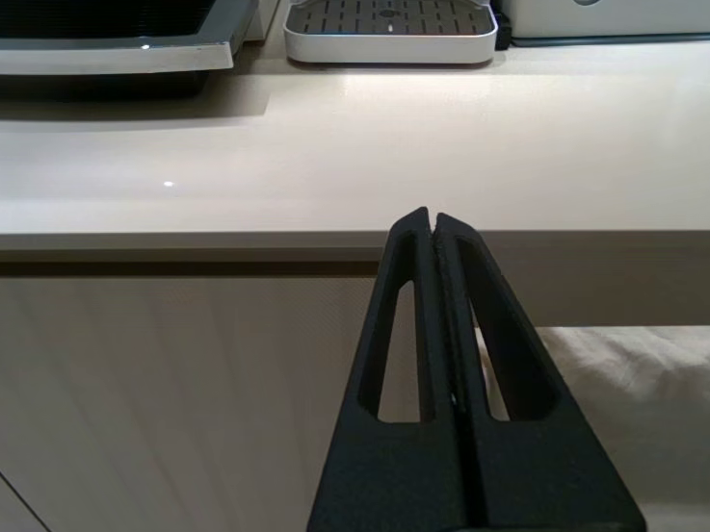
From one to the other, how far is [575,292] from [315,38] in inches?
11.97

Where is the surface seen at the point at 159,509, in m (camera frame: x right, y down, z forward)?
(-0.201, 0.251, 0.655)

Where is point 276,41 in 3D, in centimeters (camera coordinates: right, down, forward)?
(-7.3, -21.3, 59.5)

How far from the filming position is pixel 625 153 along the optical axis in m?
0.449

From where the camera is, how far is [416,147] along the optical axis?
0.458m

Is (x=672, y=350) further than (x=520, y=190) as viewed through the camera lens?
Yes

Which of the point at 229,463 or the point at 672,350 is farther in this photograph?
the point at 672,350

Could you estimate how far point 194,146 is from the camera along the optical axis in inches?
18.29

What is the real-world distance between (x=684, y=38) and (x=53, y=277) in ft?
1.937

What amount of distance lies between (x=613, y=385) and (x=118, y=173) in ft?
1.881

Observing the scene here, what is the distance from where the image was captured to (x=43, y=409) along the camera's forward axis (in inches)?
20.76

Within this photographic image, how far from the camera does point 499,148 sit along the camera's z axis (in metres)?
0.456

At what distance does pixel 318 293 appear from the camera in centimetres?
42.0

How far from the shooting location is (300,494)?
2.057 ft

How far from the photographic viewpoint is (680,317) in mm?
443

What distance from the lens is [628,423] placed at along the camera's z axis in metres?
0.731

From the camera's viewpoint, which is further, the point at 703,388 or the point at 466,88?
the point at 703,388

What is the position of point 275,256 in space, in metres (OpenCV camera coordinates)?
(-0.051, -0.007, 0.408)

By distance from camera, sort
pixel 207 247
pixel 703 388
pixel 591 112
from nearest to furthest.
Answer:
pixel 207 247
pixel 591 112
pixel 703 388

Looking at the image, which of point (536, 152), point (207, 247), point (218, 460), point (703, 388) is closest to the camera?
point (207, 247)

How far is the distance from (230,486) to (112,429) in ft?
0.437

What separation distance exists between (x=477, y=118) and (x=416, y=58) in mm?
96

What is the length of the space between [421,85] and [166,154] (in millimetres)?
217
